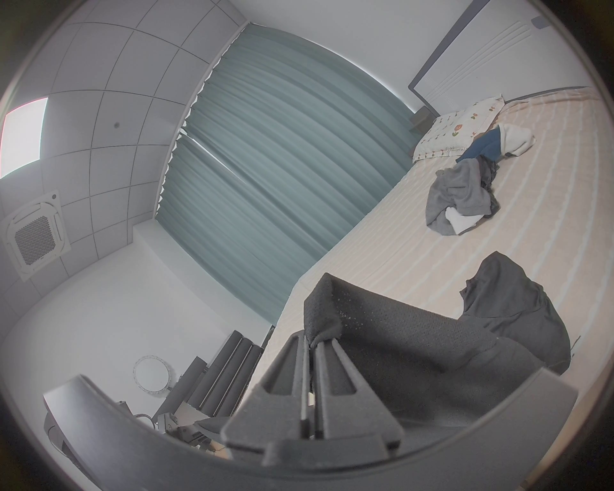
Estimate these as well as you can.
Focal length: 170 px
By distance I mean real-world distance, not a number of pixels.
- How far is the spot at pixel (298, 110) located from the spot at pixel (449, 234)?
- That's roughly 1688 millimetres.
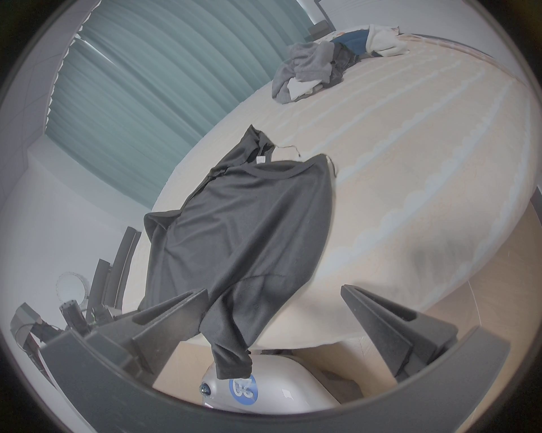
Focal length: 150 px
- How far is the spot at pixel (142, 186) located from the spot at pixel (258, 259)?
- That's roughly 2557 millimetres.
